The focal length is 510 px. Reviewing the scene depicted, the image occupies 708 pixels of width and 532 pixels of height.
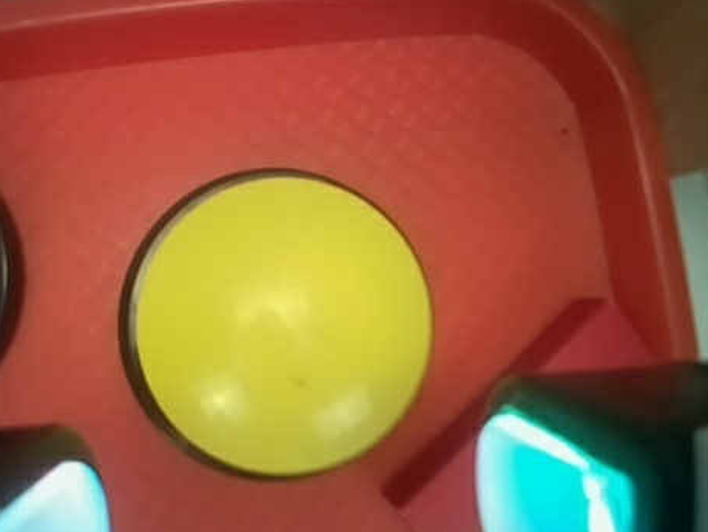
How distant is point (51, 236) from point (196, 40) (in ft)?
0.24

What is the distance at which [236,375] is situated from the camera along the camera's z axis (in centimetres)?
11.3

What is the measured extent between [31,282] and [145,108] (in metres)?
0.06

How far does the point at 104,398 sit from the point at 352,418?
75 mm

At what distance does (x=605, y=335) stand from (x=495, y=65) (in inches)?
3.80

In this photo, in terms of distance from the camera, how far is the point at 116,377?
142 mm

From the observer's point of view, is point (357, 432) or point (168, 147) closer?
point (357, 432)

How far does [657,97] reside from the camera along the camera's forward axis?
0.567 ft

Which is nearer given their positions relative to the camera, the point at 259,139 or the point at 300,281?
the point at 300,281

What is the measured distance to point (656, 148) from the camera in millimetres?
172

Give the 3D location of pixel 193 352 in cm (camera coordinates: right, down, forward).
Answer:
(-3.6, 2.0, 11.2)

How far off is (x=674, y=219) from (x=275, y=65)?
5.47 inches

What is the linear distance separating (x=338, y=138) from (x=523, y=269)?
0.246 feet

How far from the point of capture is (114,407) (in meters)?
0.14

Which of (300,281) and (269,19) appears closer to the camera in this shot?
(300,281)

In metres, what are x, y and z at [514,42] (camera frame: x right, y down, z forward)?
(0.056, -0.078, 0.180)

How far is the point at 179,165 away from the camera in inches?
5.93

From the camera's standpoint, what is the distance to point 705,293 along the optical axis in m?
0.20

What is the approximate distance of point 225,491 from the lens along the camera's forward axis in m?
0.15

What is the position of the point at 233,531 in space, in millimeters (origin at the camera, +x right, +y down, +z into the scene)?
(-35, 80, 146)

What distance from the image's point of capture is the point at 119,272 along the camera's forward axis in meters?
0.14
